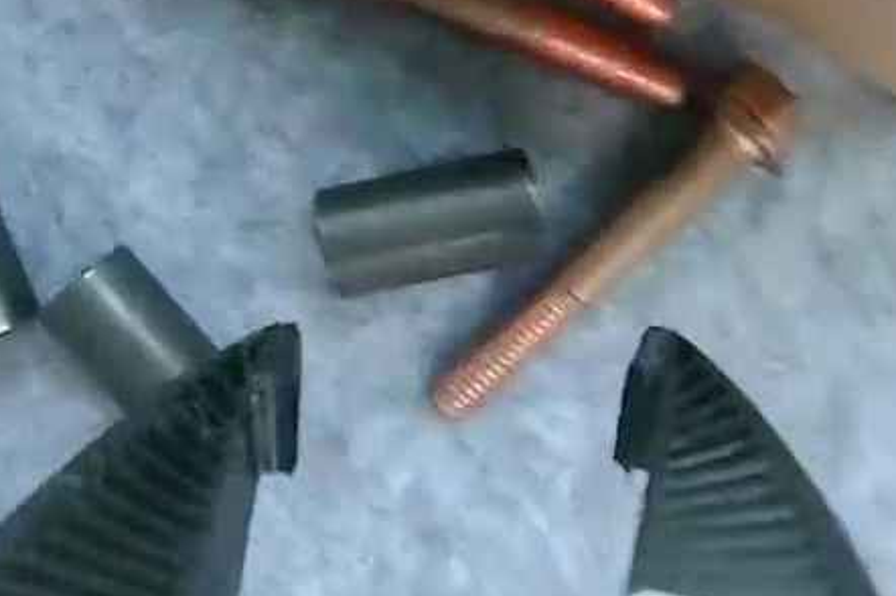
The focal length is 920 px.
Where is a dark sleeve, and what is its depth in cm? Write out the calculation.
Location: (426, 221)
Edges: (317, 242), (537, 202)
Span in pixels = √((537 − 317)² + (242 − 202)²) = 224 px
Actual span ≈ 3.3 cm
Depth = focal length × actual span ÷ span in pixels = 920 × 3.3 ÷ 224 = 13.6 cm
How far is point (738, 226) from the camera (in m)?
0.146
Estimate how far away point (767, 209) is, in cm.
14.6
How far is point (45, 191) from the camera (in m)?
0.145
